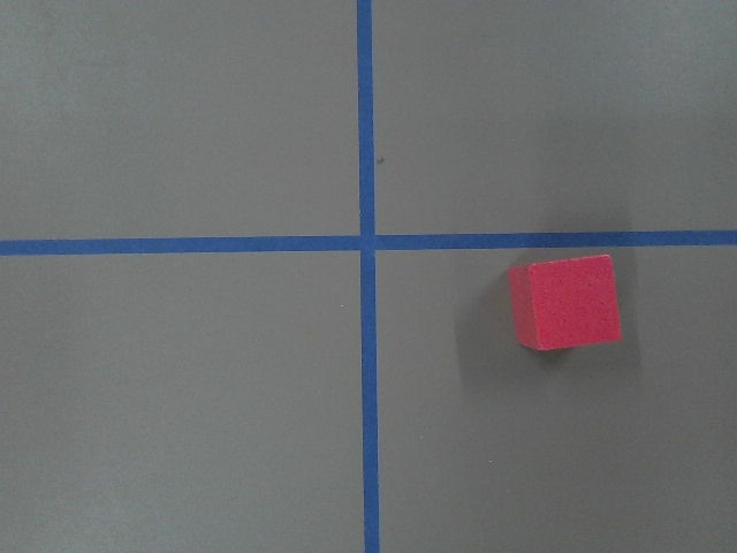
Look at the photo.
Please tell me the depth of the spot at pixel (273, 194) as seen from the camera.
36.2 cm
Estimate the real-world distance between the spot at pixel (6, 237) and the spot at pixel (95, 148).
8.6 cm
For this image, is the spot at pixel (483, 300) less than 70 cm away from the camera? Write 1 for yes and 0 for no.
1
Say the depth of the spot at pixel (470, 335).
36.0 cm
The spot at pixel (470, 335) from the spot at pixel (483, 300), distance?
2.6 cm
From this vantage point, how far off is the spot at pixel (523, 54)?
36.4 cm
Please tell me the depth of the spot at pixel (466, 241) as seen from the camera.
36.2 cm
